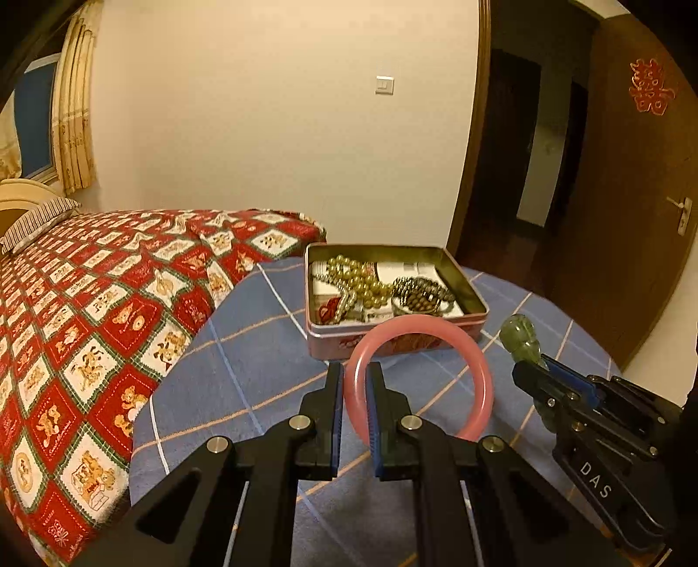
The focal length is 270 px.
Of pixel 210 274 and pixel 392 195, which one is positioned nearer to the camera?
pixel 210 274

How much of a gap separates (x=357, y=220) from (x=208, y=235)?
1076mm

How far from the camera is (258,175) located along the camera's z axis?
54.32 inches

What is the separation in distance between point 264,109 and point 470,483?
1616mm

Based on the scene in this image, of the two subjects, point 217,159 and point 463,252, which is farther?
point 463,252

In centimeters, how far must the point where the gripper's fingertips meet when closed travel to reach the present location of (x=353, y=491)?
11.1

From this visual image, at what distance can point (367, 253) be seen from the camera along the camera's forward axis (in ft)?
1.210

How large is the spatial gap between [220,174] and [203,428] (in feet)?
5.467

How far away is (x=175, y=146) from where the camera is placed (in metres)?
1.312

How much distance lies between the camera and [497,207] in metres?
2.583

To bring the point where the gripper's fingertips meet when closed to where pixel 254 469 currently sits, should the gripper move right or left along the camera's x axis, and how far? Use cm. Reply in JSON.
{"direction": "left", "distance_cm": 2.4}

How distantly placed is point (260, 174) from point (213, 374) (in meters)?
1.453

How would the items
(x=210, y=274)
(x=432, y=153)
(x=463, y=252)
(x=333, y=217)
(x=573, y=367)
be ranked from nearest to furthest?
(x=573, y=367) → (x=210, y=274) → (x=432, y=153) → (x=333, y=217) → (x=463, y=252)

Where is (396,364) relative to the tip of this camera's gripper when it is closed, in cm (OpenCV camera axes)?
(4.6, 3.0, 13.6)

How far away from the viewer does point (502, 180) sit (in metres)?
2.387

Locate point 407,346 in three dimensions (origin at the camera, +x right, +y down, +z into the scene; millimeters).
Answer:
(58, 48, 273)

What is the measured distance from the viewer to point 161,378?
224mm

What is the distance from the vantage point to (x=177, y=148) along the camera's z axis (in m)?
1.322

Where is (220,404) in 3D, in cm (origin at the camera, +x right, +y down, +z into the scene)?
(-11.6, 9.3, 20.5)

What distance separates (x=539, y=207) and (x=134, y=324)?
3.493 meters

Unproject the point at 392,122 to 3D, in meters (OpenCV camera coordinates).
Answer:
(0.200, -0.865, 1.089)

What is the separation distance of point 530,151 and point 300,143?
251.3 cm

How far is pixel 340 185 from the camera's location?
1339 mm

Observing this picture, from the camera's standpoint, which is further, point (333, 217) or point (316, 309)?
point (333, 217)

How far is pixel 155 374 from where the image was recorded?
224mm

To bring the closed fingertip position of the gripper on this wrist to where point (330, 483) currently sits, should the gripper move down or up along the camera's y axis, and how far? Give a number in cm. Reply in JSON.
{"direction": "down", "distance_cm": 10.2}

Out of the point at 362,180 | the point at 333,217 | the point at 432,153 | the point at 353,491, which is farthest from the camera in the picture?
the point at 333,217
